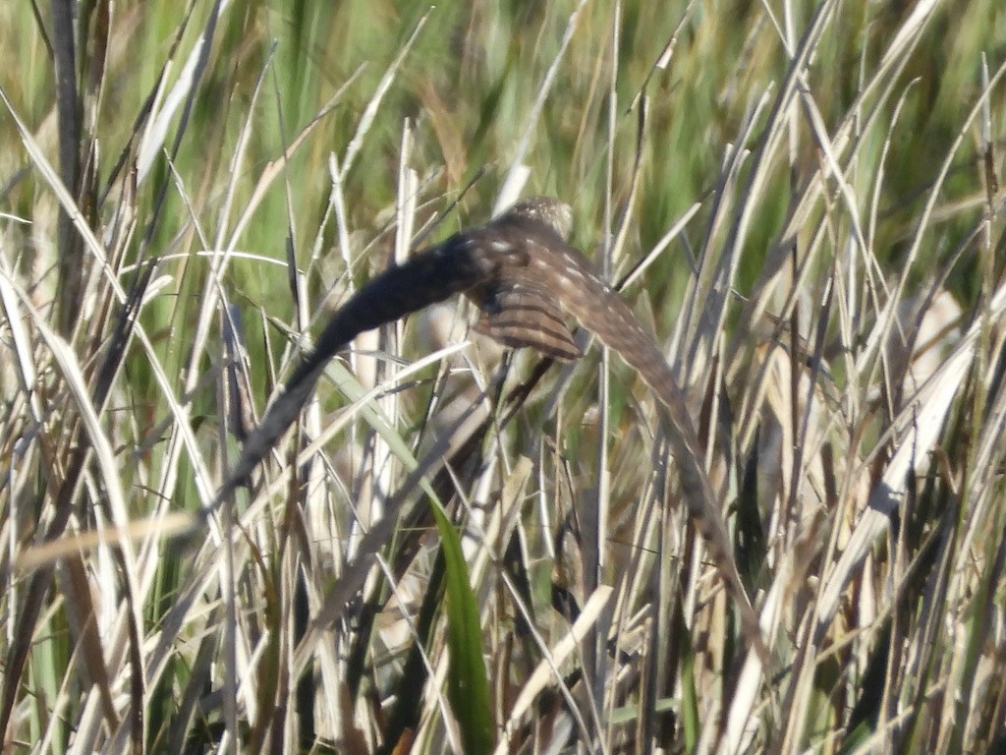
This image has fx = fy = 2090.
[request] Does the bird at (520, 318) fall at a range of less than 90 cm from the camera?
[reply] Nope.
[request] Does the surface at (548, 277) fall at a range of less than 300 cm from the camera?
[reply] Yep.
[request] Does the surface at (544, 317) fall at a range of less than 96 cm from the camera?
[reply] Nope.
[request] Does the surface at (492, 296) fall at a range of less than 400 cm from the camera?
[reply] Yep.
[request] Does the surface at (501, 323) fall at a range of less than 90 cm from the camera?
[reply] Nope.
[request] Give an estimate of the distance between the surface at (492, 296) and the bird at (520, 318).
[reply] Around 0.036 m.
